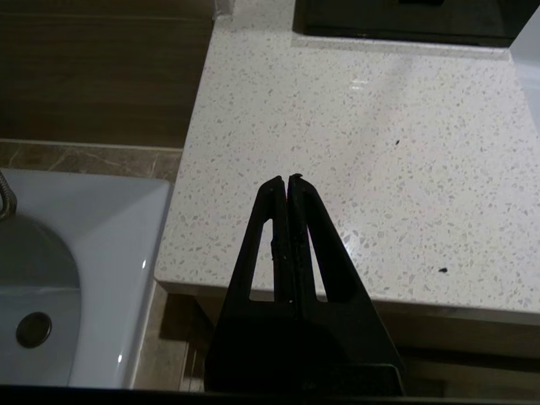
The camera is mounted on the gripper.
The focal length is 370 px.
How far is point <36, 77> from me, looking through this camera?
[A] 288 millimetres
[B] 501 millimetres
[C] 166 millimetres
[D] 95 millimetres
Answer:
[B] 501 millimetres
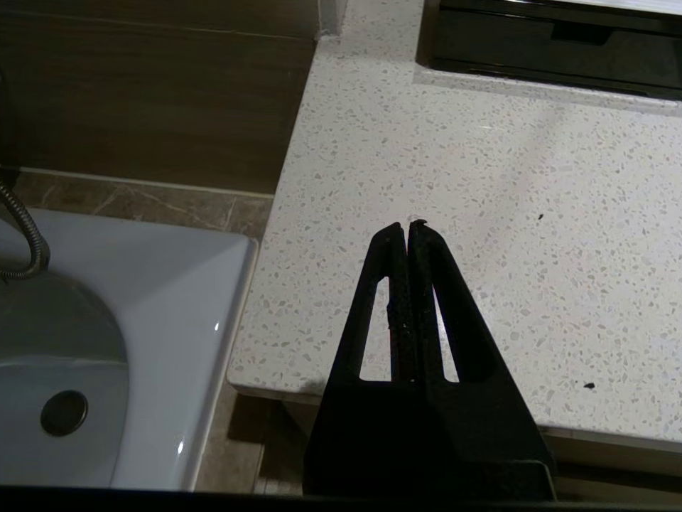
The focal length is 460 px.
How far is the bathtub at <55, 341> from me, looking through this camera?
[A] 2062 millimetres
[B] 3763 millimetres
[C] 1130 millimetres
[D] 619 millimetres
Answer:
[D] 619 millimetres
